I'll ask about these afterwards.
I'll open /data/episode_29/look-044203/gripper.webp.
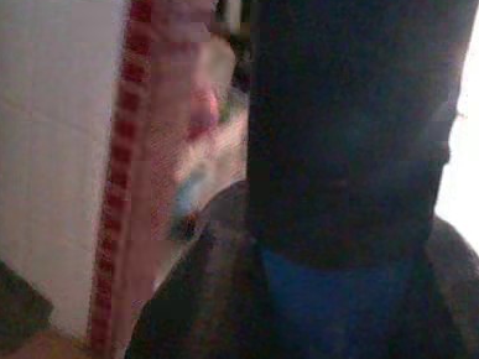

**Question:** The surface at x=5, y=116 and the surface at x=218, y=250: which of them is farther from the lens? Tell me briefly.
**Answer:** The surface at x=5, y=116 is more distant.

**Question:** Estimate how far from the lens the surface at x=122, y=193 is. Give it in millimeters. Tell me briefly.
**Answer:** I'd say 938 millimeters.

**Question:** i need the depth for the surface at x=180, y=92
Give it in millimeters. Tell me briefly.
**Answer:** Close to 912 millimeters.

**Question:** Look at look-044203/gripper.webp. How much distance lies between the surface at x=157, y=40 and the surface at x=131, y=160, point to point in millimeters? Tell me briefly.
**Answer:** About 218 millimeters.

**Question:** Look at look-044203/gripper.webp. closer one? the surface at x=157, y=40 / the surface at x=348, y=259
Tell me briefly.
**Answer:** Pretty sure it's the surface at x=348, y=259.

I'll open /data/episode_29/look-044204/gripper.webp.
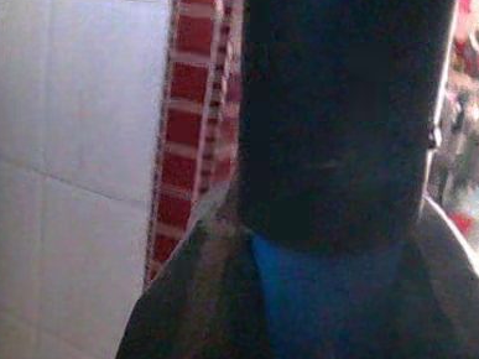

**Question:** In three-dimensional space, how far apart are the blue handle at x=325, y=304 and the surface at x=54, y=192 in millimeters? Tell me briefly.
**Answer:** approx 682 millimeters

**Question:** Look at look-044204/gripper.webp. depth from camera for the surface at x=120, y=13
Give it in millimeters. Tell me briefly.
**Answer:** I'd say 586 millimeters.

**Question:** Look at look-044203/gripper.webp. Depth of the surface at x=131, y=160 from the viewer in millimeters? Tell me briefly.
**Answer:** Its depth is about 911 millimeters.

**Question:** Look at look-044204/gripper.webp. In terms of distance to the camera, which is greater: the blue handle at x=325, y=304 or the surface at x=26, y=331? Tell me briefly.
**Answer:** I think the surface at x=26, y=331.

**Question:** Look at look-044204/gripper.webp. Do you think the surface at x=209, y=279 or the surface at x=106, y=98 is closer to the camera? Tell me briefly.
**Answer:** The surface at x=209, y=279, it seems.

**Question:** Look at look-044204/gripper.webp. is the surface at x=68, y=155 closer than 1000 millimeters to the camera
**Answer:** yes

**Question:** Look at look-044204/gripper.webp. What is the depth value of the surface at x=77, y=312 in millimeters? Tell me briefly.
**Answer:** I'd estimate 722 millimeters.

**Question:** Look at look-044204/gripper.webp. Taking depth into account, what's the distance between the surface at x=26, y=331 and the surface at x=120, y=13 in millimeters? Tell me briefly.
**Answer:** Close to 497 millimeters.

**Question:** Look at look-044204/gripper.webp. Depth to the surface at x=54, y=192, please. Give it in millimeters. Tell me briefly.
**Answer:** That's 698 millimeters.

